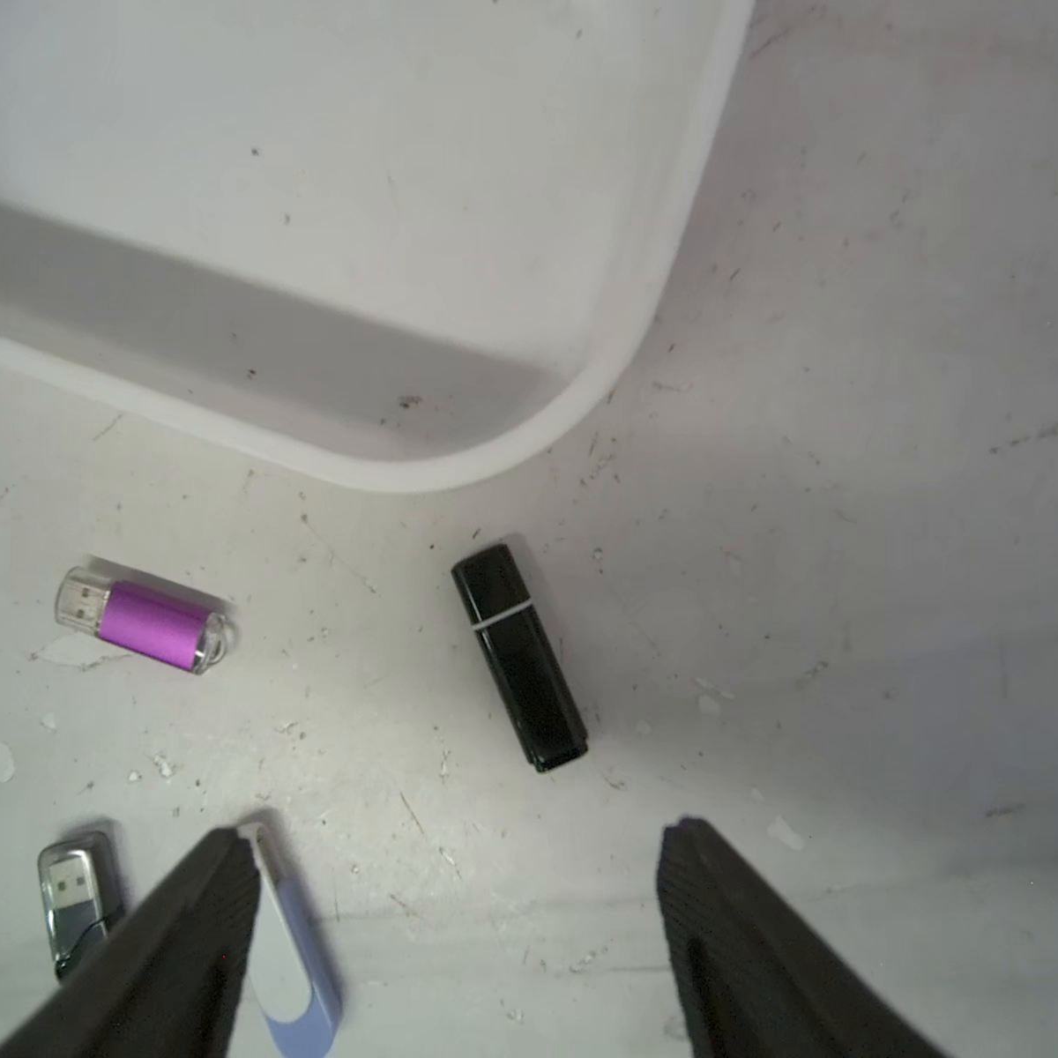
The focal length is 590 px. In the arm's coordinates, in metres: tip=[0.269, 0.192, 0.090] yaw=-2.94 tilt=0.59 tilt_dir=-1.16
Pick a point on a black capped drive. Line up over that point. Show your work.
Black capped drive: at (519, 654)
Spot straight below the gripper: (490, 741)
Offset right in the picture: about 0.009 m
Offset up in the picture: about 0.024 m
Picture right, in the arm's axes = (cos(yaw), sin(yaw)) = (cos(-2.94), sin(-2.94)) = (-0.980, -0.200)
Picture up, in the arm's axes = (-sin(yaw), cos(yaw)) = (0.200, -0.980)
Move = offset right * picture right + offset up * picture up = 0.009 * (-0.980, -0.200) + 0.024 * (0.200, -0.980) = (-0.004, -0.025) m
Target = tip + move = (0.269, 0.192) + (-0.004, -0.025) = (0.265, 0.167) m
Distance to move = sqrt((-0.004)^2 + (-0.025)^2) = 0.025 m
Already lined up (within 0.02 m)? 0.025 >= 0.02, so no
